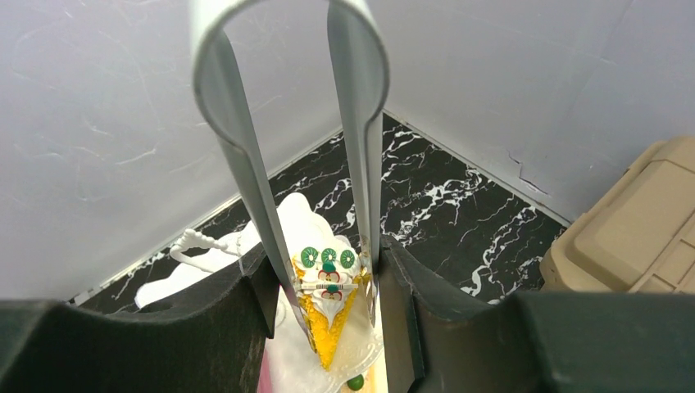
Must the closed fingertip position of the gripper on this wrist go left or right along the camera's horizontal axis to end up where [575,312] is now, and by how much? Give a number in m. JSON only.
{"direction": "right", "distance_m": 0.029}

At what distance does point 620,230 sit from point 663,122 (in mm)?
208

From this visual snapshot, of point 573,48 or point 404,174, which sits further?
point 404,174

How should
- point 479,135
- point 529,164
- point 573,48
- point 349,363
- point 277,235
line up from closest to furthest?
point 277,235 → point 349,363 → point 573,48 → point 529,164 → point 479,135

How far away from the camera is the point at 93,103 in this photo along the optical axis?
0.46 metres

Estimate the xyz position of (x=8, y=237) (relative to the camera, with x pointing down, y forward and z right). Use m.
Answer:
(0.051, 0.486, -0.469)

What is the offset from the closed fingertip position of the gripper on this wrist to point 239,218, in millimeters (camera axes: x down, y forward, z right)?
(15, 483, -185)

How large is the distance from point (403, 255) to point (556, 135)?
516 mm

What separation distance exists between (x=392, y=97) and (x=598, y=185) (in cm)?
41.3

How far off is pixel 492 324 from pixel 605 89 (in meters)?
0.53

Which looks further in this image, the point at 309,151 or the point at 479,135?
the point at 309,151

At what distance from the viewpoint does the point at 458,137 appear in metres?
0.67

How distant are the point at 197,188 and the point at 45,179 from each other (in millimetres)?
218

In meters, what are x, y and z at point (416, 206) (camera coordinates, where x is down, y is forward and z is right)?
(0.011, 0.608, 0.117)

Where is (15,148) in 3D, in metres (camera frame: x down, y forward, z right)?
(-0.064, 0.435, -0.411)

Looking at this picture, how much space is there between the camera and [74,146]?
1.565 feet

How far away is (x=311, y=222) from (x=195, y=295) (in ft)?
0.66

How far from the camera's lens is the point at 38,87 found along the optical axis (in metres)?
0.42

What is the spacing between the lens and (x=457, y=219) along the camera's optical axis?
58.5cm

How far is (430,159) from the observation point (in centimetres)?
67.2

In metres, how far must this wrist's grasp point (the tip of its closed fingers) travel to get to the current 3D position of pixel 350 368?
0.11

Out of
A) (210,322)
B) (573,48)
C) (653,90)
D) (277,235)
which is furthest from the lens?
(573,48)

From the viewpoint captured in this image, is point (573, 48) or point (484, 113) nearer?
point (573, 48)

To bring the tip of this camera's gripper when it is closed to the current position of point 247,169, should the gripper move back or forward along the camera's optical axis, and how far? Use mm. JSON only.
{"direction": "back", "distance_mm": 68}

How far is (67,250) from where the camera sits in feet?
1.80

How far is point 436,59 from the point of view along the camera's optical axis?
61.4cm

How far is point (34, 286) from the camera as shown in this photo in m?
0.55
